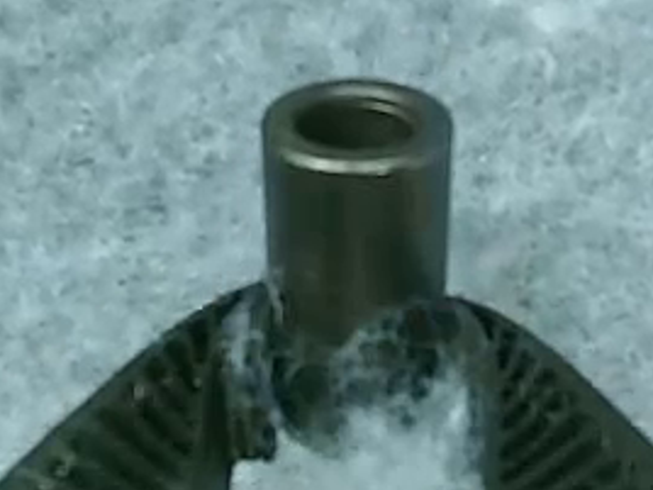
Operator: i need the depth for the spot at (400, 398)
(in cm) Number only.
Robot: 11
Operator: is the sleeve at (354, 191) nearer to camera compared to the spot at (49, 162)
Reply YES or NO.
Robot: YES.
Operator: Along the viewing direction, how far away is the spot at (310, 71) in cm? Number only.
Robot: 13
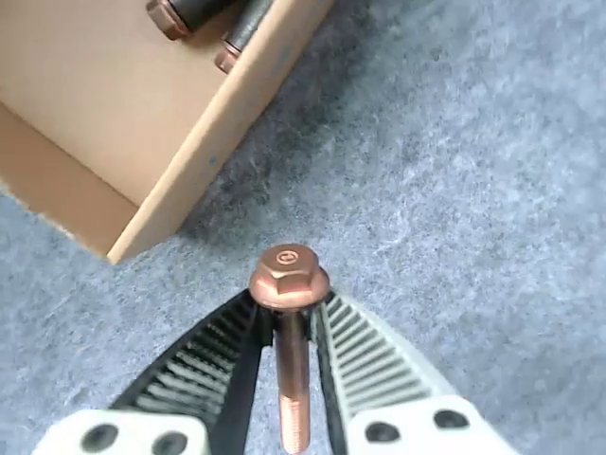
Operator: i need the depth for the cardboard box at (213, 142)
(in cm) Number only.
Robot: 15
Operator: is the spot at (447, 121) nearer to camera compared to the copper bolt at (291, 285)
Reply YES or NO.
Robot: NO.
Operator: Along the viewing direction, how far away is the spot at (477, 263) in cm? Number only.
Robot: 18
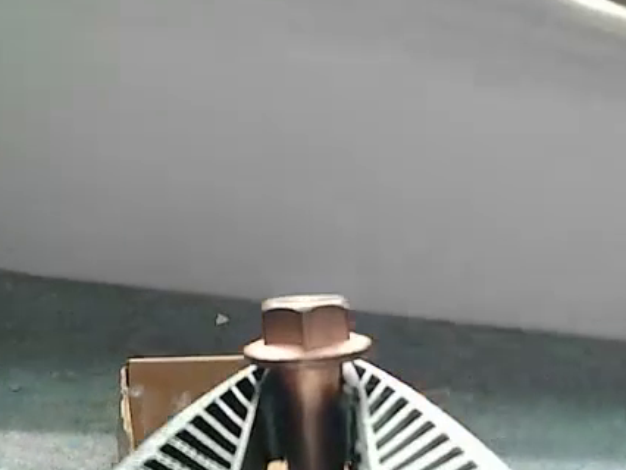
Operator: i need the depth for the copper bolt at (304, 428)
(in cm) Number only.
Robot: 10
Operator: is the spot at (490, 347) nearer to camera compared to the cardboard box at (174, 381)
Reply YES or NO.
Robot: NO.
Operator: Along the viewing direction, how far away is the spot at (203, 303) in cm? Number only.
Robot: 52
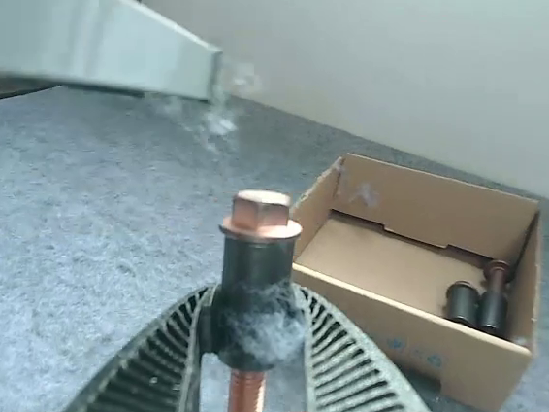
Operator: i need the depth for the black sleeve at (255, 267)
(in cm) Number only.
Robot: 10
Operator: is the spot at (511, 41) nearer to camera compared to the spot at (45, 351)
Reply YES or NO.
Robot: NO.
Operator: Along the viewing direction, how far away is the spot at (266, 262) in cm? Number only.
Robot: 10
